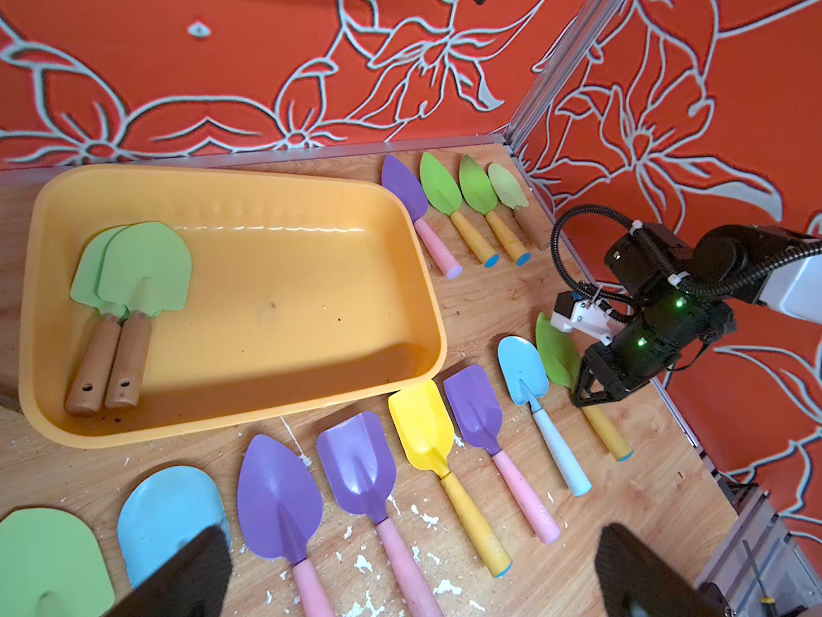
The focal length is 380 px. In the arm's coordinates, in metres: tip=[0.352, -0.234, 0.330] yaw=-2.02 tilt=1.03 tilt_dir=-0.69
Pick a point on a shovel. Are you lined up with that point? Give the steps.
Shovel: pixel (421, 418)
Going straight down, the gripper lands at: (286, 555)
Offset right in the image ≈ 0.128 m
Offset up in the image ≈ 0.129 m
Image right, in the arm's axes = (cos(yaw), sin(yaw)) = (cos(-2.02), sin(-2.02)) = (-0.434, -0.901)
Image up, in the arm's axes = (-sin(yaw), cos(yaw)) = (0.901, -0.434)
Move = offset right * image right + offset up * image up = 0.128 * (-0.434, -0.901) + 0.129 * (0.901, -0.434) = (0.061, -0.171) m
New position = tip + move = (0.352, -0.234) + (0.061, -0.171) = (0.413, -0.405) m
Length of the move = sqrt(0.061^2 + (-0.171)^2) = 0.182 m
Lined up (within 0.02 m)? 0.182 >= 0.02, so no
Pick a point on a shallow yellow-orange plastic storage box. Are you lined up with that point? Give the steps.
Shallow yellow-orange plastic storage box: pixel (308, 323)
Going straight down, the gripper lands at: (286, 555)
Offset right in the image ≈ -0.010 m (as if seen from straight overhead; perspective puts the point's pixel right of the landing spot)
Offset up in the image ≈ 0.219 m
Image right, in the arm's axes = (cos(yaw), sin(yaw)) = (cos(-2.02), sin(-2.02)) = (-0.434, -0.901)
Image up, in the arm's axes = (-sin(yaw), cos(yaw)) = (0.901, -0.434)
Move = offset right * image right + offset up * image up = -0.010 * (-0.434, -0.901) + 0.219 * (0.901, -0.434) = (0.202, -0.086) m
New position = tip + move = (0.352, -0.234) + (0.202, -0.086) = (0.554, -0.320) m
Length of the move = sqrt(0.202^2 + (-0.086)^2) = 0.220 m
Lined up (within 0.02 m)? 0.220 >= 0.02, so no
